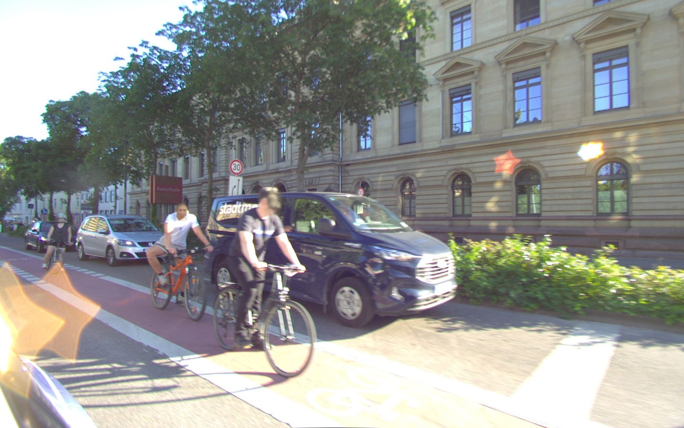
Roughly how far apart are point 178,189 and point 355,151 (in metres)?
12.5

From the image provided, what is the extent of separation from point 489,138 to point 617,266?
15.2 meters

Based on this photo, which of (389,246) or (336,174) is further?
(336,174)

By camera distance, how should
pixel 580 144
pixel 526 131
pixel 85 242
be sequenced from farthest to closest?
1. pixel 526 131
2. pixel 580 144
3. pixel 85 242

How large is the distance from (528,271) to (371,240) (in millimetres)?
3184

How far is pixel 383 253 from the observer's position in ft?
15.5

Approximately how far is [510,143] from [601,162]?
3.99 m

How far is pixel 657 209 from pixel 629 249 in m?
1.87

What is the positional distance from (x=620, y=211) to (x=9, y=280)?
22.4 m

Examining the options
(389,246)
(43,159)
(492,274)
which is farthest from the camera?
(43,159)

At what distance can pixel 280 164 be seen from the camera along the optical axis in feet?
99.0

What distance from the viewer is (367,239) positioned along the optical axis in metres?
4.82

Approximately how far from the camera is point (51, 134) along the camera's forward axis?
25.7m

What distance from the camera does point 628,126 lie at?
15327 millimetres

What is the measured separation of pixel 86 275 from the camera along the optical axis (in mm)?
9975

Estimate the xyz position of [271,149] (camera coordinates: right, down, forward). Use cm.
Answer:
(-557, -521, 3042)

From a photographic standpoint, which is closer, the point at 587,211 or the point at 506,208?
the point at 587,211

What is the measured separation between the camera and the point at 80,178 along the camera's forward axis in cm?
2560

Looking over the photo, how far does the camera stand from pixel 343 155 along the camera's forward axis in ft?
85.3

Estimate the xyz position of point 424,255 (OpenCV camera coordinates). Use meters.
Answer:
(1.17, 0.55, 4.72)

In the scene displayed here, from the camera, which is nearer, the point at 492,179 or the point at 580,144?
the point at 580,144

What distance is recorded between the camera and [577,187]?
16568mm

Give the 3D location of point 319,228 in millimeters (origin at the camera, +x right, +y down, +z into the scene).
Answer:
(-251, 210, 5022)
